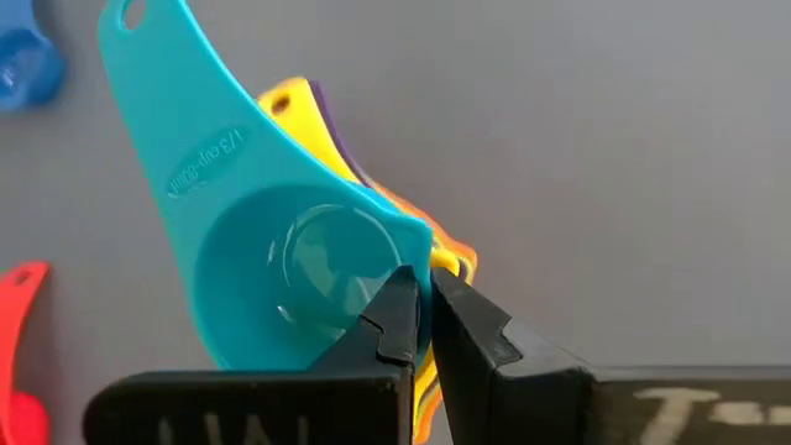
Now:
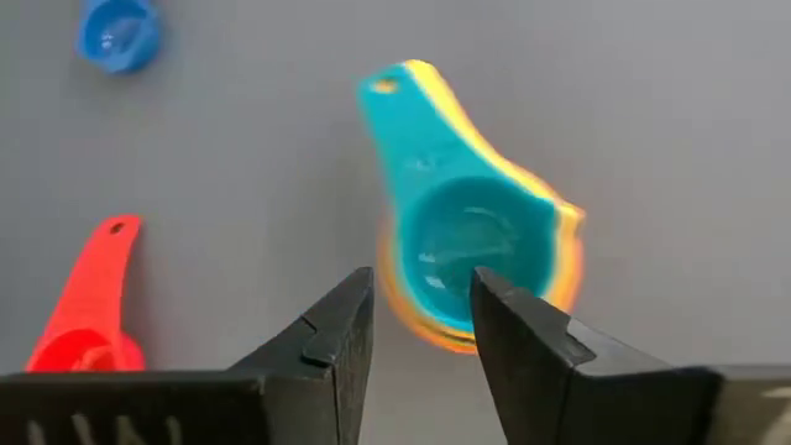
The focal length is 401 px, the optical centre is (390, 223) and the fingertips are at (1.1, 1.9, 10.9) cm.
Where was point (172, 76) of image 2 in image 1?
[75, 109]
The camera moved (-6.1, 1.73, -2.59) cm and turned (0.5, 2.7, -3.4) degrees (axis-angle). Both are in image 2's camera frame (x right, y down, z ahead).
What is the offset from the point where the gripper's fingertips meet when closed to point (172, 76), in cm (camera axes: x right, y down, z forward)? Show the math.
Match in image 1: (75, 109)
Lens distortion: small
Without the rotation = (75, 109) rotated by (-0.5, -2.7, 3.4) degrees = (52, 89)
Parallax in x = 52 − 172 = -120 px
Pixels from centre = 52 − 390 = -338 px
Depth = (focal length × move right − pixels from centre × move ahead) ÷ parallax = (401 × (-6.1) − (-338) × (-2.59)) ÷ (-120) = (-2446.1 − 875.42) ÷ (-120) = -3321.52 ÷ (-120) = 27.7 cm
Right of the camera ≈ -15.3 cm
Down from the camera ≈ -10.3 cm
Offset = (right, down, depth) − fingertips = (-15.3, -10.3, 27.7) − (1.1, 1.9, 10.9) = (-16.4, -12.2, 16.8) cm
Between the fingers? no
